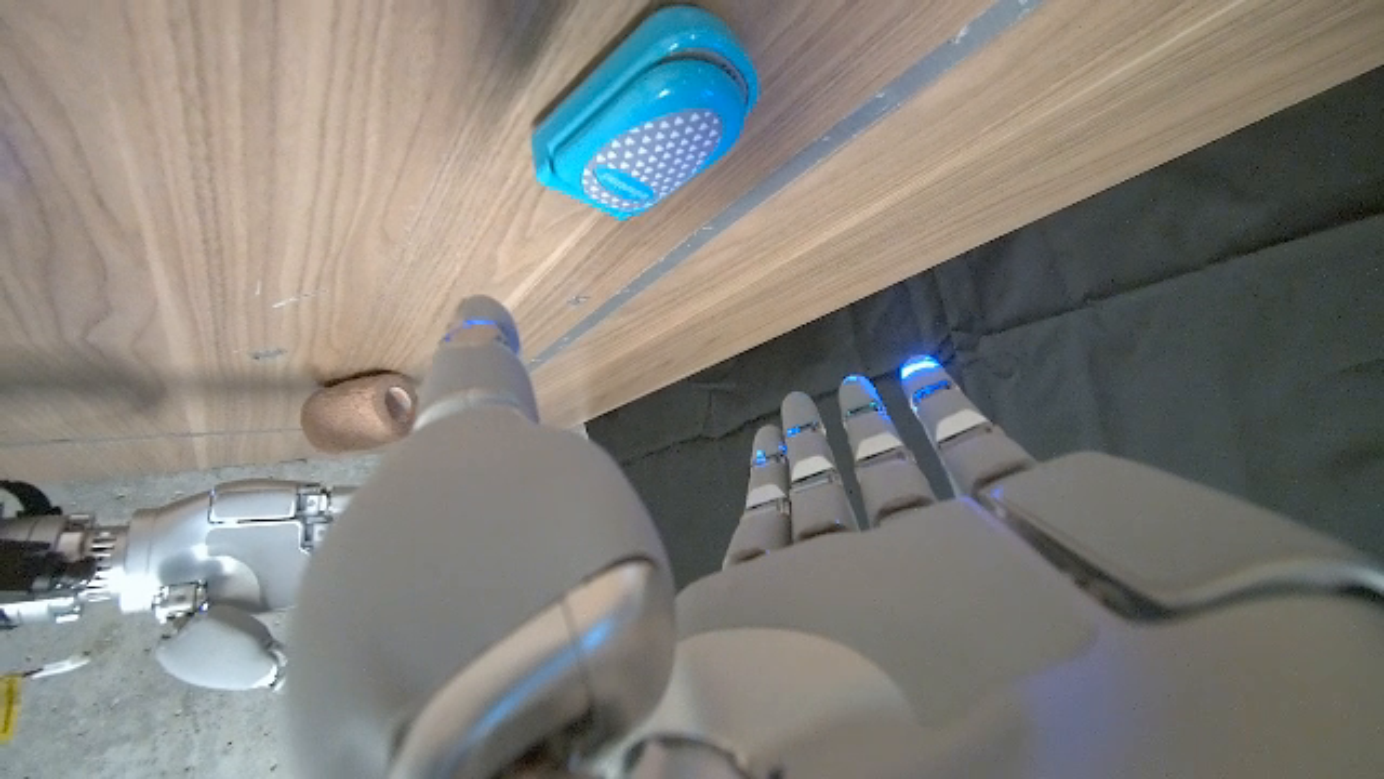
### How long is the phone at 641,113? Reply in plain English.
8.2 centimetres end to end.

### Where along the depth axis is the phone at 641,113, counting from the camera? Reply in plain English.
The phone at 641,113 sits about 16.5 centimetres away.

